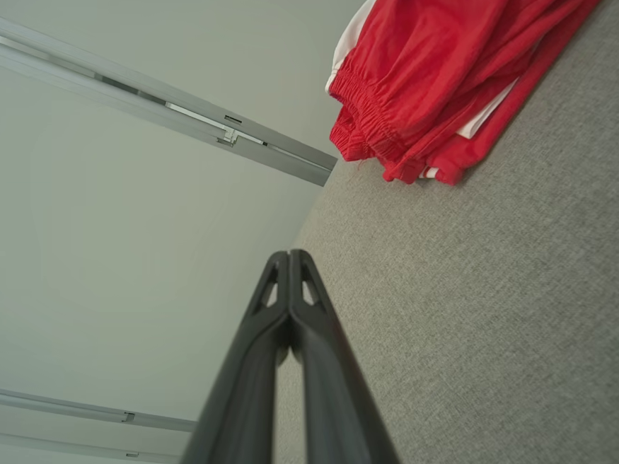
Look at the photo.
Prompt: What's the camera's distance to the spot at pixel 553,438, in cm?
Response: about 13.7 centimetres

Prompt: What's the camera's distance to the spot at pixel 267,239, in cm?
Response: about 79.6 centimetres

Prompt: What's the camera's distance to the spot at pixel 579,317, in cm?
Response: about 14.8 centimetres

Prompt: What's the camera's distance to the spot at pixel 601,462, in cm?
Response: about 12.3 centimetres

